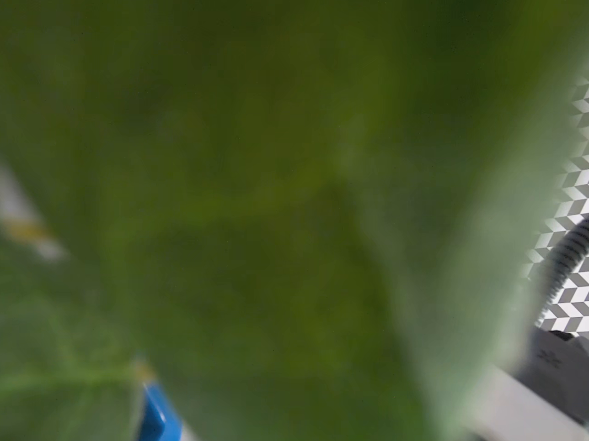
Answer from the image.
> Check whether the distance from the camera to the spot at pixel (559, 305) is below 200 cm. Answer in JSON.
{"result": true}
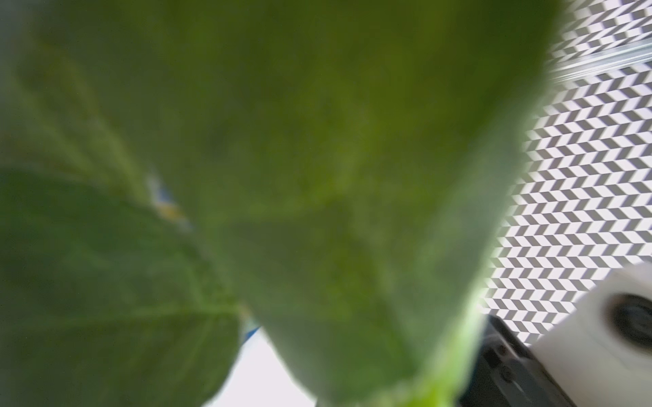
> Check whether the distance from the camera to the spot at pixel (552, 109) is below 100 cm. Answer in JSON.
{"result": true}
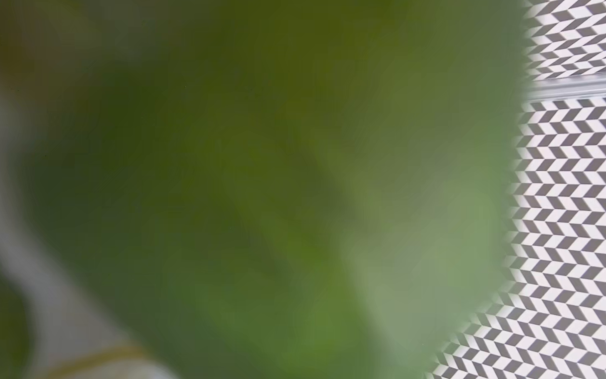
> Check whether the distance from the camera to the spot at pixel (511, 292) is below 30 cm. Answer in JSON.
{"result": false}
